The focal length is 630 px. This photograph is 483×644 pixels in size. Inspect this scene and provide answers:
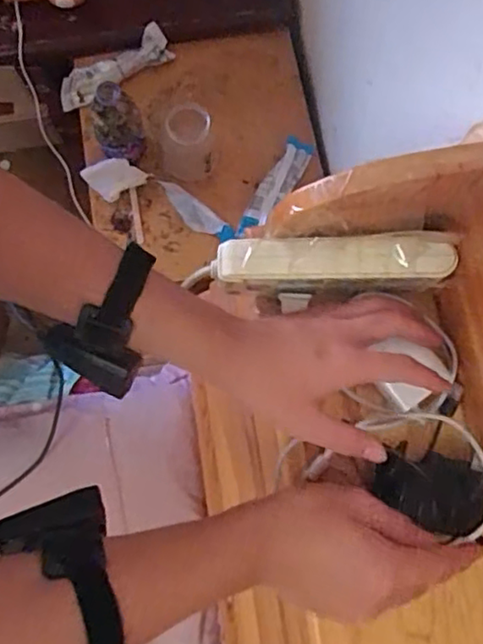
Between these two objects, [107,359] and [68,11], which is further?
[68,11]

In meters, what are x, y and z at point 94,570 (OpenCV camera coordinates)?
(-0.085, 0.141, 0.380)

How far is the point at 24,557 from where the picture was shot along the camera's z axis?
0.380 m

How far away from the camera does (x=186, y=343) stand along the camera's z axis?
1.410ft

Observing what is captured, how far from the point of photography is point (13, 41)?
95.6cm

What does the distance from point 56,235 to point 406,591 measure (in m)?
0.321

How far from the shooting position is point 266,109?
96.7 cm

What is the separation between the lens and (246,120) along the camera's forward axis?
96.7cm

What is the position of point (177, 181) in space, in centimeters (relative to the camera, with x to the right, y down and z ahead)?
(-9.9, -21.6, 94.5)

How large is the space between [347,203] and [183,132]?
48.9 centimetres

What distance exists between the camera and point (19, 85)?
1.116 meters

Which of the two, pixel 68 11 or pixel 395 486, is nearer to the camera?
pixel 395 486

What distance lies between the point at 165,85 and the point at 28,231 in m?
0.648

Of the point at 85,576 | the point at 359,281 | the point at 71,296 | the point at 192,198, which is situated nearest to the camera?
the point at 85,576

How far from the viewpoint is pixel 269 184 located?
93.5 cm

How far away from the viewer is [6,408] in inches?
35.12

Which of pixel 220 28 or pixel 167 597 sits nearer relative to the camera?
pixel 167 597

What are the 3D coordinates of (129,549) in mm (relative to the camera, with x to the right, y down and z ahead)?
(-69, 138, 405)

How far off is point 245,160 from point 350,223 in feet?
1.814

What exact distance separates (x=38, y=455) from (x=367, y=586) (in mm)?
556

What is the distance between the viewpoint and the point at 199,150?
2.794ft

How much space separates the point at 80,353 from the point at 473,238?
29.3 cm

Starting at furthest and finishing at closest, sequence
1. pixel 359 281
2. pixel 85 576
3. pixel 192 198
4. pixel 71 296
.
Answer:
pixel 192 198, pixel 359 281, pixel 71 296, pixel 85 576
